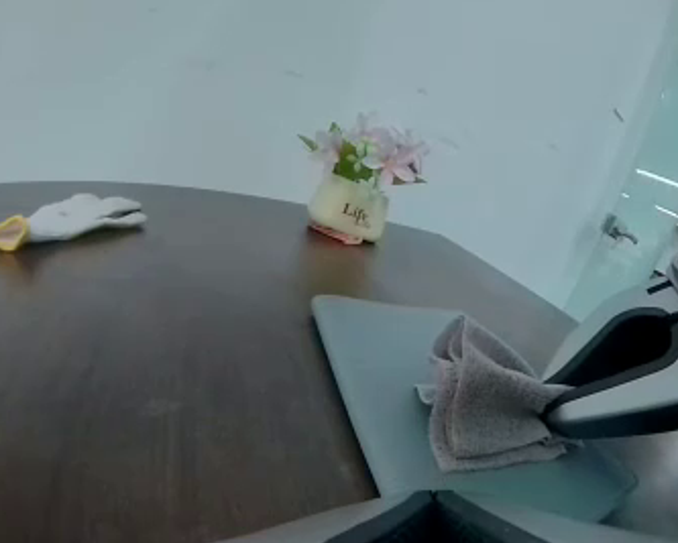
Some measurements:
Q1. What's the depth to the spot at pixel (322,100)?
[A] 54.8 in
[B] 11.9 in
[C] 25.5 in
[D] 5.5 in
A1. C

Q2. camera-to-spot at pixel (424,328) minus camera-to-spot at pixel (239,462)?
[A] 27.1 in
[B] 8.6 in
[C] 15.3 in
[D] 4.8 in
A2. D

Q3. The spot at pixel (526,430) vs the spot at pixel (157,367): is the first one farther from the camera?
[A] Yes
[B] No
A3. B

Q4. distance from camera to the spot at pixel (318,491)?
[A] 3.1 in
[B] 2.1 in
[C] 4.4 in
[D] 1.5 in
A4. C

